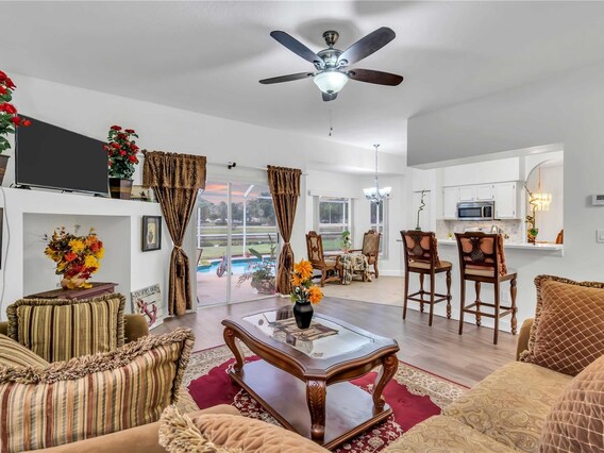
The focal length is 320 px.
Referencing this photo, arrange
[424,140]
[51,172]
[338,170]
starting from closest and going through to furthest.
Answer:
[51,172] → [424,140] → [338,170]

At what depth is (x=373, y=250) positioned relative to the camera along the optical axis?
7559mm

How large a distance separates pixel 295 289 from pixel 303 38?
211 centimetres

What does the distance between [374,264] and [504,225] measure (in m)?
2.80

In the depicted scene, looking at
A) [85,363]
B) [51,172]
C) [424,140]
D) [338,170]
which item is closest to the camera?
[85,363]

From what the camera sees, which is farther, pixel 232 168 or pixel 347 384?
pixel 232 168

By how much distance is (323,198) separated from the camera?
26.0ft

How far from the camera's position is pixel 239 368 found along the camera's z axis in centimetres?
264

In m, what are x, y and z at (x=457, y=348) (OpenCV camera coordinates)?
(1.61, 1.26, 3.31)

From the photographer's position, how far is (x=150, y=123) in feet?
14.4

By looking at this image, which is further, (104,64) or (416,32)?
(104,64)

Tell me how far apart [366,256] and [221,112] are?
439 centimetres

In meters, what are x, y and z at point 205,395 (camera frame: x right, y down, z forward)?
(-0.73, 1.28, 2.48)

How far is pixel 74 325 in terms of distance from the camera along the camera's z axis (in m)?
1.70

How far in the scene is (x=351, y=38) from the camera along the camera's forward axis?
9.04 feet

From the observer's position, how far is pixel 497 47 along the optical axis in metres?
2.82

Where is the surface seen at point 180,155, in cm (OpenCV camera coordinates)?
(-170, -99, 456)

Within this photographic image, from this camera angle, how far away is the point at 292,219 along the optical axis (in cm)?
570

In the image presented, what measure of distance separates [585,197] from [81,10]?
4725 millimetres

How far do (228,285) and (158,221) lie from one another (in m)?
1.51

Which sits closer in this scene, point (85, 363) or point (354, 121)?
point (85, 363)

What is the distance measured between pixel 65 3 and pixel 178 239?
2837 mm

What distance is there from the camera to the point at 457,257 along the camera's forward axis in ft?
14.5
